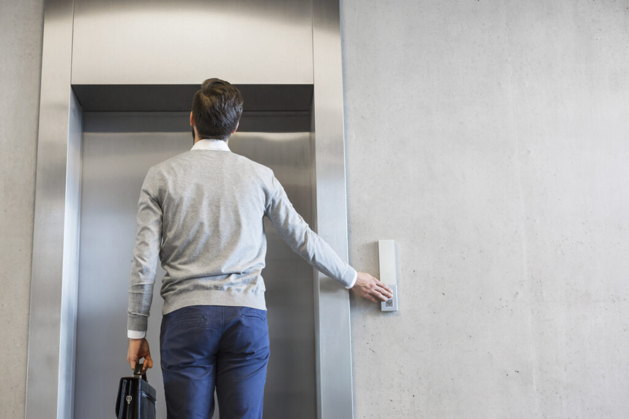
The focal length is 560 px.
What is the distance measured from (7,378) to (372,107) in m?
1.72

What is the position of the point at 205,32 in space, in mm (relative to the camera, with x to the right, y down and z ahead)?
(-439, -711, 2232)

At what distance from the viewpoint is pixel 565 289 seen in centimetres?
224

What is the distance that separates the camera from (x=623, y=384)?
2.20 metres

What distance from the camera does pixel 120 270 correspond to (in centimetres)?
230

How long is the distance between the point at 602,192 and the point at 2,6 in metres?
2.57

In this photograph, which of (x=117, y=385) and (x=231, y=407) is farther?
(x=117, y=385)

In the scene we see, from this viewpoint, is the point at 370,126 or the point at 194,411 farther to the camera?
the point at 370,126

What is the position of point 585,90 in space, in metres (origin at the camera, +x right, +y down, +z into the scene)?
(1.16, -0.51, 2.37)

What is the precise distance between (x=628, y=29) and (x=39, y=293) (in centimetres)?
266

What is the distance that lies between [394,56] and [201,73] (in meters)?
0.80

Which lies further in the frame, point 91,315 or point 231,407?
point 91,315

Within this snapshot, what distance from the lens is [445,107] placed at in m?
2.30

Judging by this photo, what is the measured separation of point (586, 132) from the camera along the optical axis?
2348mm

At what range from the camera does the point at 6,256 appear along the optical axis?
6.84ft

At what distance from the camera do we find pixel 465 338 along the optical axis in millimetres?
2166

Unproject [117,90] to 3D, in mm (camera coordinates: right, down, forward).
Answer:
(-788, -477, 2221)

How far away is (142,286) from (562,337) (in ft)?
5.32

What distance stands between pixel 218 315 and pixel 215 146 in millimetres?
513

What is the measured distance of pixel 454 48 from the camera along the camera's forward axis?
2.34m

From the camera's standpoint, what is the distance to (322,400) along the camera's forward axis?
2.06 metres
